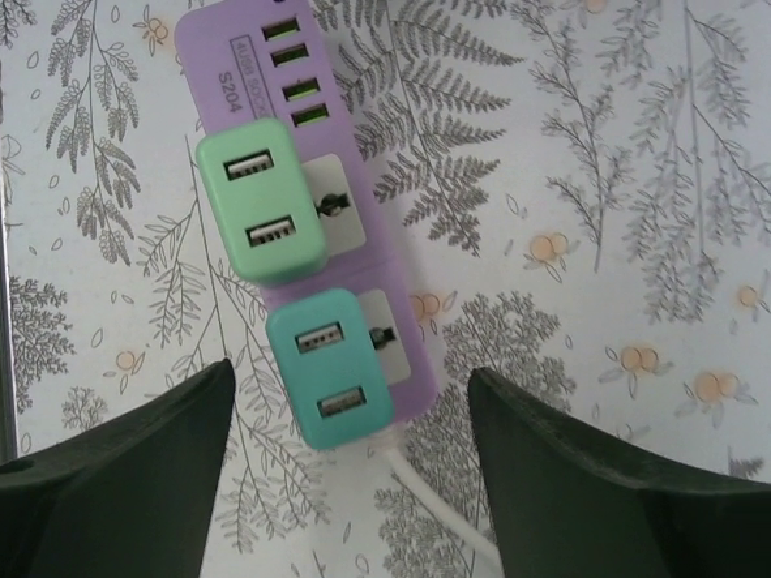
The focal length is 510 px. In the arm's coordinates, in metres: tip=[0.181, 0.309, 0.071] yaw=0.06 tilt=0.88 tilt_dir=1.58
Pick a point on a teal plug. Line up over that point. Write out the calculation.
Teal plug: at (328, 372)
Spot straight below the gripper: (350, 377)
Error right in the image ≈ -0.007 m
Error up in the image ≈ 0.002 m
Image right, in the arm's axes = (cos(yaw), sin(yaw)) = (cos(0.06), sin(0.06)) = (0.998, 0.060)
Image up, in the arm's axes = (-sin(yaw), cos(yaw)) = (-0.060, 0.998)
Move = error right × image right + error up × image up = -0.007 × (0.998, 0.060) + 0.002 × (-0.060, 0.998) = (-0.007, 0.002) m
New position = tip + move = (0.181, 0.309) + (-0.007, 0.002) = (0.174, 0.311) m
Distance to move = √((-0.007)² + 0.002²) = 0.007 m
Already lined up (within 0.02 m)? 0.007 < 0.02, so yes
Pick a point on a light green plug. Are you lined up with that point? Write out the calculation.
Light green plug: at (256, 202)
Spot straight below the gripper: (350, 377)
Error right in the image ≈ -0.025 m
Error up in the image ≈ 0.047 m
Image right, in the arm's axes = (cos(yaw), sin(yaw)) = (cos(0.06), sin(0.06)) = (0.998, 0.060)
Image up, in the arm's axes = (-sin(yaw), cos(yaw)) = (-0.060, 0.998)
Move = error right × image right + error up × image up = -0.025 × (0.998, 0.060) + 0.047 × (-0.060, 0.998) = (-0.028, 0.045) m
New position = tip + move = (0.181, 0.309) + (-0.028, 0.045) = (0.153, 0.354) m
Distance to move = √((-0.028)² + 0.045²) = 0.053 m
Lined up (within 0.02 m)? 0.053 ≥ 0.02, so no
